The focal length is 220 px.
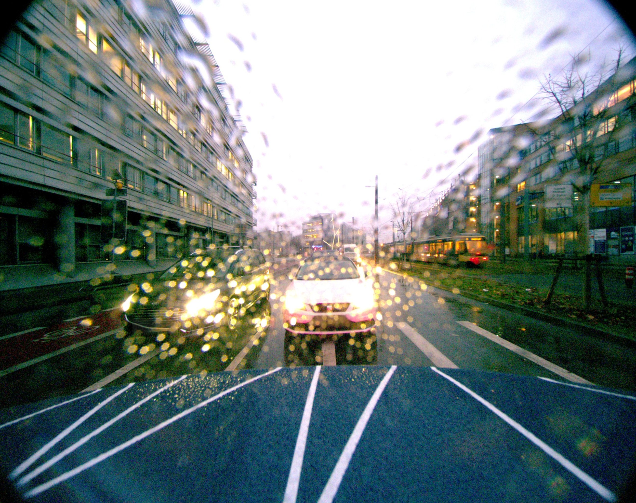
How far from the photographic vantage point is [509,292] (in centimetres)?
847

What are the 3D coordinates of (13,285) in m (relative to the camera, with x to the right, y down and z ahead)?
(-12.29, 1.24, 8.97)

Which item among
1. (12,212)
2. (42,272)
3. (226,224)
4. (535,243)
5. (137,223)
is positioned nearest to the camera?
(12,212)

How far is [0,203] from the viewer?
9.18 m

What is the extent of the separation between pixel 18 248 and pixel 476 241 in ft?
95.6

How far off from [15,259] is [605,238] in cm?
5567

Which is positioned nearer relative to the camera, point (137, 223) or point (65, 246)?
point (65, 246)

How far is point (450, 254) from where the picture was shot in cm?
2235

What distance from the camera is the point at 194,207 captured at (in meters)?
22.0

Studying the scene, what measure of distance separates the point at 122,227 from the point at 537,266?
98.3 ft

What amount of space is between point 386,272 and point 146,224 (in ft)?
59.8

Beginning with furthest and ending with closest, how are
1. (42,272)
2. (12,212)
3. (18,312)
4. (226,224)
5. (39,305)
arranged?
(226,224)
(42,272)
(12,212)
(39,305)
(18,312)

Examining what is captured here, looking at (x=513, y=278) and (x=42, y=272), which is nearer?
(x=42, y=272)

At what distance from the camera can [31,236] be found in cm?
1043

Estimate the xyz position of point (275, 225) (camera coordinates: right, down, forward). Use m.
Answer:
(-9.29, -6.07, 47.35)

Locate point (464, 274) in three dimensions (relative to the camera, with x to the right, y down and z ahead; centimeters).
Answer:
(1018, 144, 1569)

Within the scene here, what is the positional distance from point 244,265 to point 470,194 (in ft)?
253

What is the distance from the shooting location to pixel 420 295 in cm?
804

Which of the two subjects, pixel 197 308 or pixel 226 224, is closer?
pixel 197 308

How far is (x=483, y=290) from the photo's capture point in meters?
8.57

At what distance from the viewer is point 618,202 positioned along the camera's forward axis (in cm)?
2010

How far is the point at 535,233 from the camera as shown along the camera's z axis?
42.5 meters

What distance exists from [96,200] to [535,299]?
20.0 m
